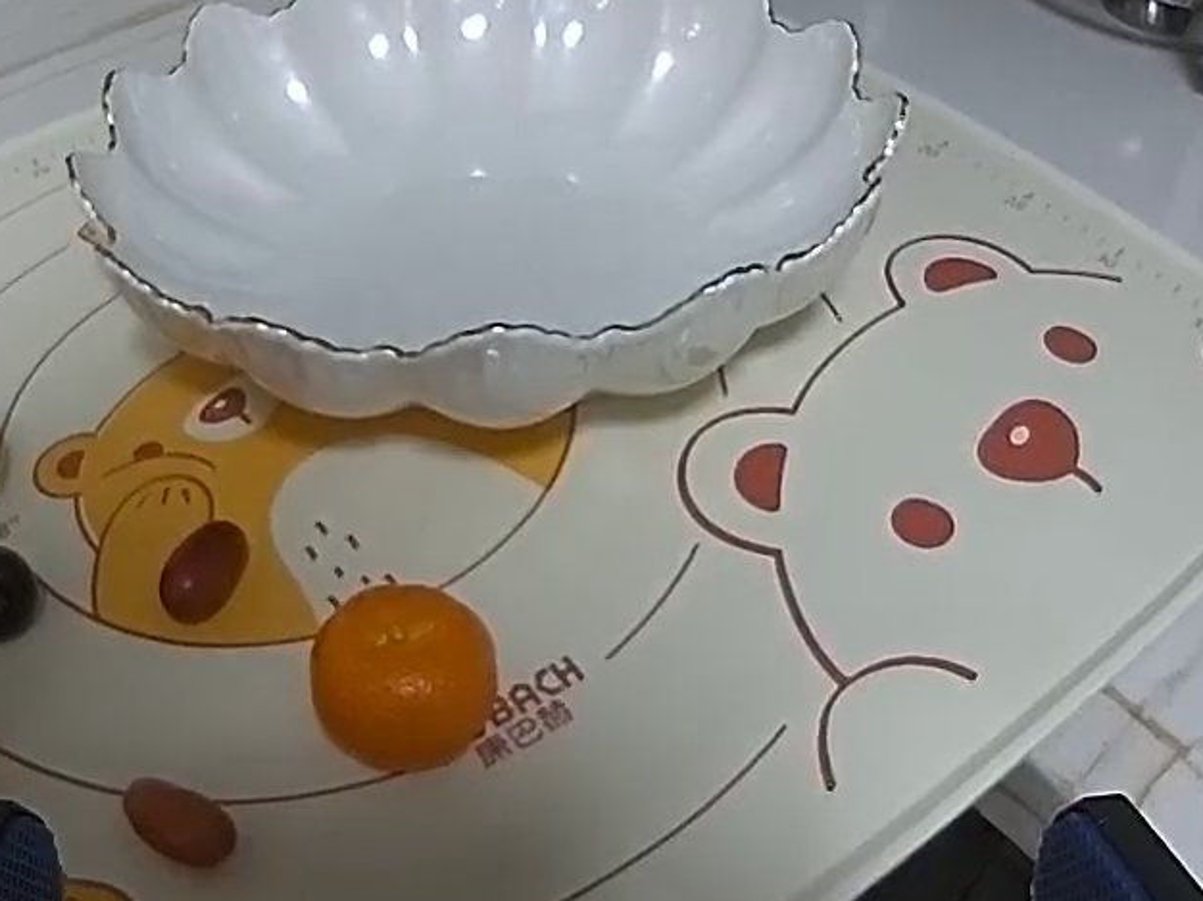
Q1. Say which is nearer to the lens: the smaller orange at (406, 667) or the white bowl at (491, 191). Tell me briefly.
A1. The smaller orange is the nearer one.

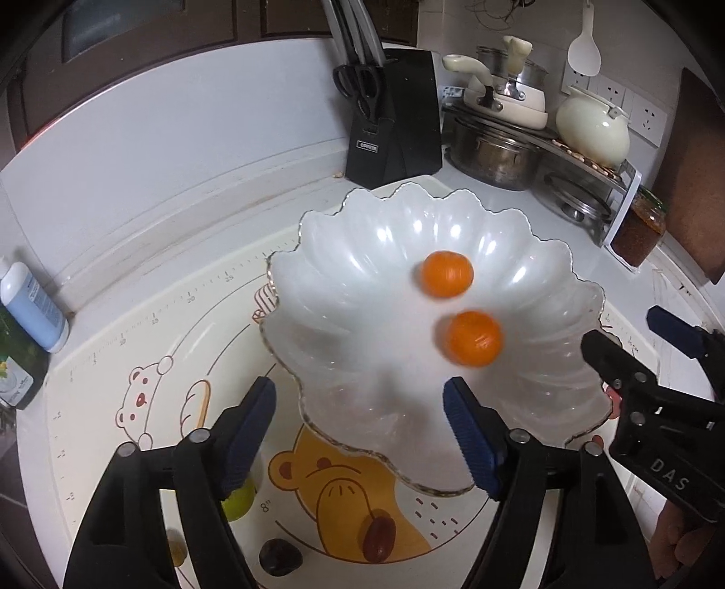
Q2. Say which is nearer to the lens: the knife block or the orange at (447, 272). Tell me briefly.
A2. The orange is the nearer one.

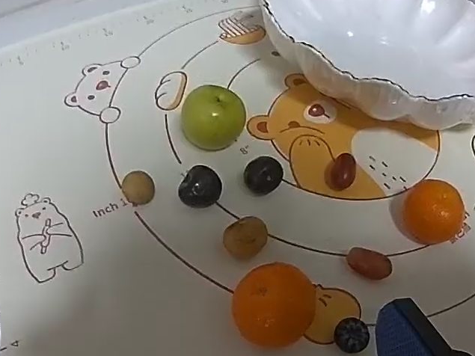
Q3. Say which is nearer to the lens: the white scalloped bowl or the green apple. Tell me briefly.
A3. The green apple is the nearer one.

